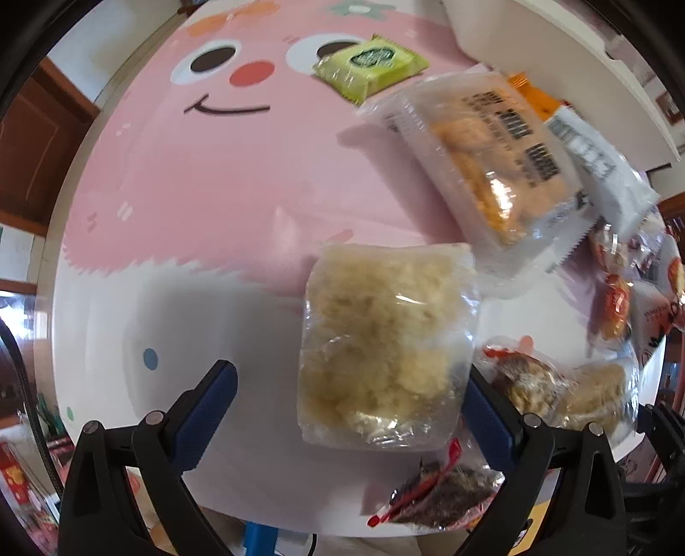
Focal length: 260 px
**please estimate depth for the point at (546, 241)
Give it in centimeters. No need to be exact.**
Roughly 9 cm.

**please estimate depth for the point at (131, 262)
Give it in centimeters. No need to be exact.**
Roughly 12 cm.

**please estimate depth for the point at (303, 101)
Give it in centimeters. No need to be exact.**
Roughly 13 cm.

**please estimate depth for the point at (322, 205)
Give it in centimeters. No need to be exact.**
Roughly 12 cm.

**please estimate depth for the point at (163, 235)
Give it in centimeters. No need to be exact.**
Roughly 12 cm.

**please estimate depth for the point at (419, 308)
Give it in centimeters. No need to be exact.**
Roughly 8 cm.

